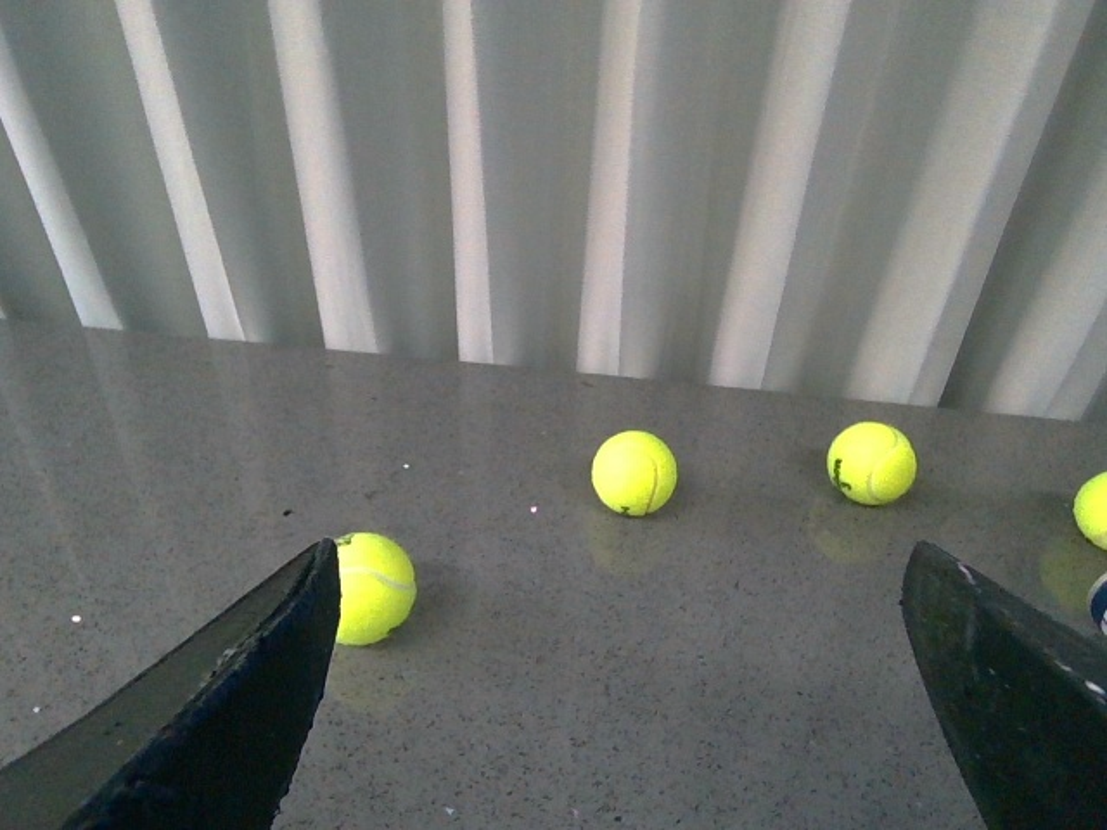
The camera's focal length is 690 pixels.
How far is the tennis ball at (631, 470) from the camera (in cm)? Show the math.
Actual span: about 6.4 cm
Edges: (604, 443), (663, 502)
Apparent span = sqrt((663 - 604)^2 + (502 - 443)^2) = 83 px
Depth = focal length * actual span / apparent span = 690 * 6.4 / 83 = 53.2 cm
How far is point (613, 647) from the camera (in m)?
0.44
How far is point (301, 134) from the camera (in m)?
0.66
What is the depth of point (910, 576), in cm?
9.8
